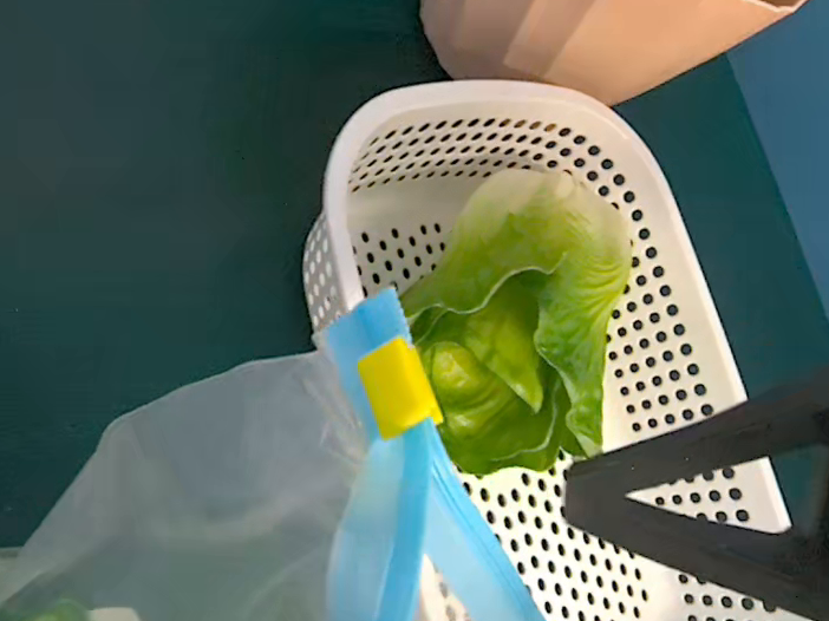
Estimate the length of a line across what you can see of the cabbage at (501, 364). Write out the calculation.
Physical size ~ 15.8 cm
Edges: (485, 473), (531, 171)
Size in the image = sqrt((531 - 485)**2 + (473 - 171)**2) = 305 px
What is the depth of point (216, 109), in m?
0.43
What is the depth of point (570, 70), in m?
0.46
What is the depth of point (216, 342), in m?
0.39
